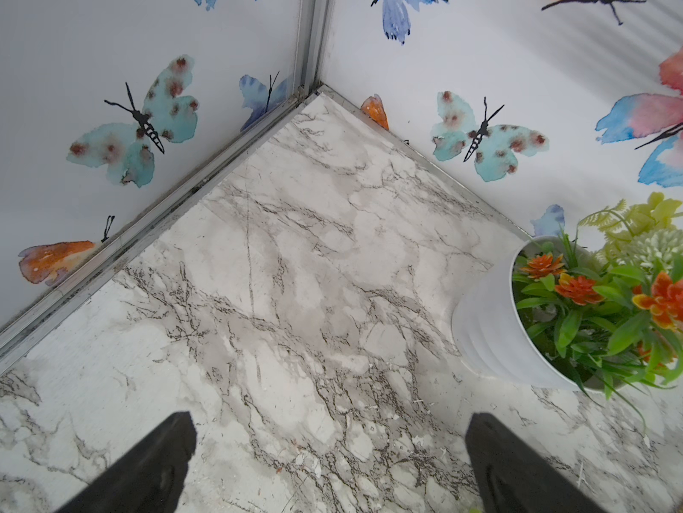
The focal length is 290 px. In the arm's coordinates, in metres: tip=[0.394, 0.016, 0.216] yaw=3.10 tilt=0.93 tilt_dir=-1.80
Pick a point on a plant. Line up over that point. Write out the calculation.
Plant: pixel (638, 289)
Going straight down, the gripper lands at: (277, 411)
Offset right in the image ≈ 0.197 m
Offset up in the image ≈ 0.064 m
Image right, in the arm's axes = (cos(yaw), sin(yaw)) = (cos(3.10), sin(3.10)) = (-0.999, 0.042)
Image up, in the arm's axes = (-sin(yaw), cos(yaw)) = (-0.042, -0.999)
Move = offset right × image right + offset up × image up = 0.197 × (-0.999, 0.042) + 0.064 × (-0.042, -0.999) = (-0.199, -0.056) m
New position = tip + move = (0.394, 0.016) + (-0.199, -0.056) = (0.195, -0.040) m
Distance to move = √((-0.199)² + (-0.056)²) = 0.207 m
Lined up before moving (within 0.02 m)? 0.207 ≥ 0.02, so no
